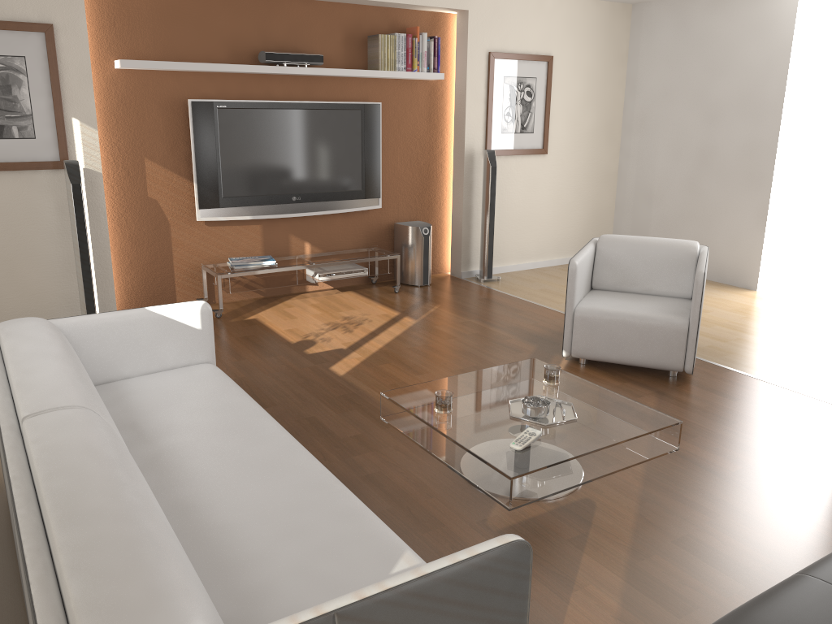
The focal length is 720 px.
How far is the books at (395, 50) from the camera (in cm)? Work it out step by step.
Edge pixels: (396, 32), (396, 71)
Actual size ≈ 32.0 cm
Size in pixels = 71 − 32 = 39 px
Distance from the camera = focal length × actual size ÷ size in pixels = 720 × 32.0 ÷ 39 = 590.8 cm
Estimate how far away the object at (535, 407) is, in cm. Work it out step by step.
Edge pixels: (522, 404), (550, 404)
Actual size ≈ 11.5 cm
Size in pixels = 550 − 522 = 28 px
Distance from the camera = focal length × actual size ÷ size in pixels = 720 × 11.5 ÷ 28 = 295.7 cm
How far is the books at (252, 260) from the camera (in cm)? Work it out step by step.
Edge pixels: (228, 261), (275, 259)
Actual size ≈ 35.9 cm
Size in pixels = √((275 − 228)² + (261 − 259)²) = 47 px
Distance from the camera = focal length × actual size ÷ size in pixels = 720 × 35.9 ÷ 47 = 550.0 cm
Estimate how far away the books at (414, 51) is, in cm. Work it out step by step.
Edge pixels: (413, 27), (412, 70)
Actual size ≈ 36.7 cm
Size in pixels = √((413 − 412)² + (70 − 27)²) = 43 px
Distance from the camera = focal length × actual size ÷ size in pixels = 720 × 36.7 ÷ 43 = 614.5 cm
